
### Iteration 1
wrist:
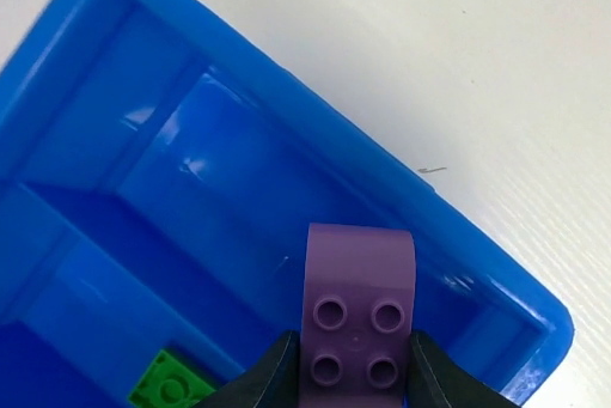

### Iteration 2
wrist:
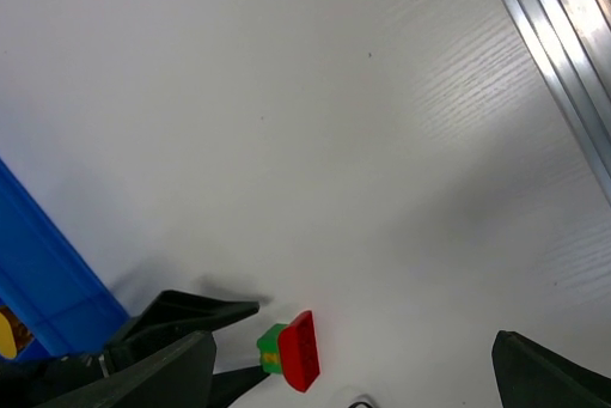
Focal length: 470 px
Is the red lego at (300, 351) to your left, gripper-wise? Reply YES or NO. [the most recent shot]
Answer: YES
